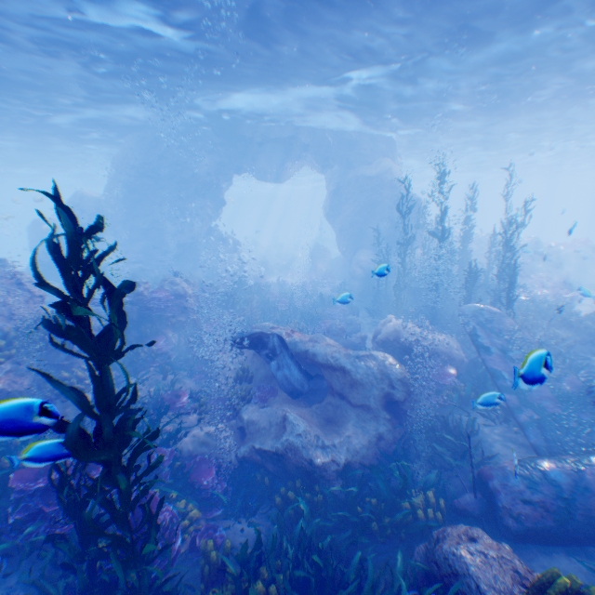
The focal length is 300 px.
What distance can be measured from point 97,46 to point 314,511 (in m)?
17.8

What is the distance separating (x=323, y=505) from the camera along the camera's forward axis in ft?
22.6

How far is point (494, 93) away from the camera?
17156mm

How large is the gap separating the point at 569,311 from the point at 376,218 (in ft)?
46.9

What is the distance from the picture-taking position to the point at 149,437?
373 centimetres

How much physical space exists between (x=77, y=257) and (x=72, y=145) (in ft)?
107

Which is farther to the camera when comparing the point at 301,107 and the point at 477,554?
the point at 301,107

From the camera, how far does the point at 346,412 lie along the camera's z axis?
8586 mm

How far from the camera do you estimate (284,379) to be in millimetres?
9016

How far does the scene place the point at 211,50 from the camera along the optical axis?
1236cm

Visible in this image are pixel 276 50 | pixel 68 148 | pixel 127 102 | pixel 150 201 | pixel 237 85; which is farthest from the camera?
pixel 68 148

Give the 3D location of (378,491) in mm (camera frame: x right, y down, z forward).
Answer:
(1884, 4490, 6891)

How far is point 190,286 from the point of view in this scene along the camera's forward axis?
14.3 m

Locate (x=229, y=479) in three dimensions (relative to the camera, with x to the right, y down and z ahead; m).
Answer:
(-1.89, 5.04, 8.25)

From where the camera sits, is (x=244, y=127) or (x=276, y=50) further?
(x=244, y=127)

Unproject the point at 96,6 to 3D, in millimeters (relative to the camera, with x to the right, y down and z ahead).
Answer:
(-6565, -9506, 9703)

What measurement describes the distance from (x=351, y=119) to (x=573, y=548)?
23.4 metres

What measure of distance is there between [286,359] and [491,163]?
44.7 meters

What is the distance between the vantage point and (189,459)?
7.86m

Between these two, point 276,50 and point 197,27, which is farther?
point 276,50

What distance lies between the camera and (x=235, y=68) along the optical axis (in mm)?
13820

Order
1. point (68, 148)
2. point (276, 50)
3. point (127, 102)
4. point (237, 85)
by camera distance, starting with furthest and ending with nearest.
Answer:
point (68, 148) → point (127, 102) → point (237, 85) → point (276, 50)

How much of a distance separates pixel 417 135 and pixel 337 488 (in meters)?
27.9
